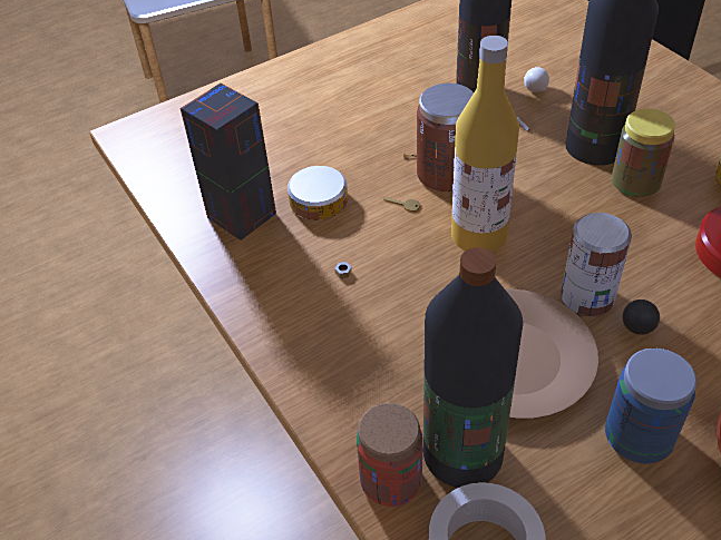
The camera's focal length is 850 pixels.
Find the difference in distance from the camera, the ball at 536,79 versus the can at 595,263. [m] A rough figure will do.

~0.4 meters

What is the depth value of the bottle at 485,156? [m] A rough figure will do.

~1.0 meters

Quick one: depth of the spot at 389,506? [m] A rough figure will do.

~0.9 meters

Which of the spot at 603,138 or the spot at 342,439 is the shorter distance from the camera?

the spot at 342,439

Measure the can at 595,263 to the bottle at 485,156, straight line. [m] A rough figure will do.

~0.2 meters

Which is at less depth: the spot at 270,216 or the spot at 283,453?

the spot at 270,216

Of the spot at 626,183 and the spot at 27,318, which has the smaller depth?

the spot at 626,183

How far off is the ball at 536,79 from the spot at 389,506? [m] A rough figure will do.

~0.8 meters

